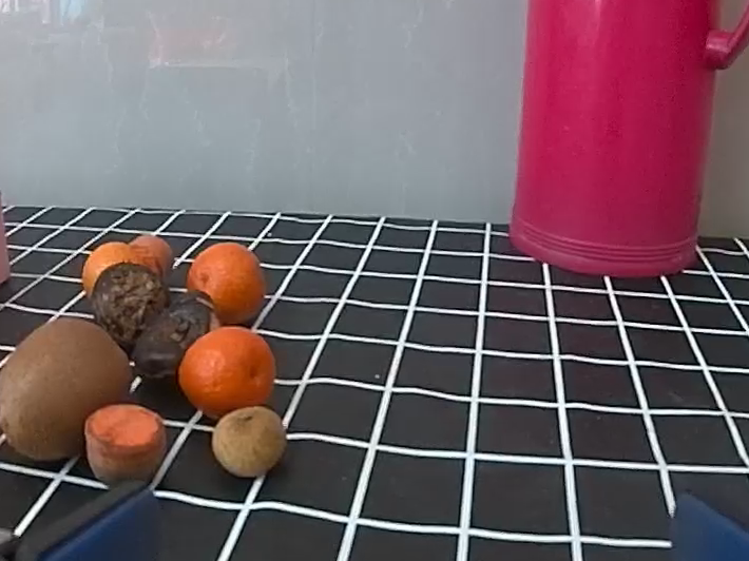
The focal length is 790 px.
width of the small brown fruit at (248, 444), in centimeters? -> Something like 2.8 centimeters.
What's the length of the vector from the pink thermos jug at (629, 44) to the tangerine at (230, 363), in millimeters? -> I get 309 millimeters.
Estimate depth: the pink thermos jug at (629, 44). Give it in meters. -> Estimated at 0.452 meters.
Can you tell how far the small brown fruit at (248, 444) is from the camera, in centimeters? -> It's roughly 28.0 centimeters from the lens.
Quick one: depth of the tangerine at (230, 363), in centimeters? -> It's roughly 31.0 centimeters from the lens.
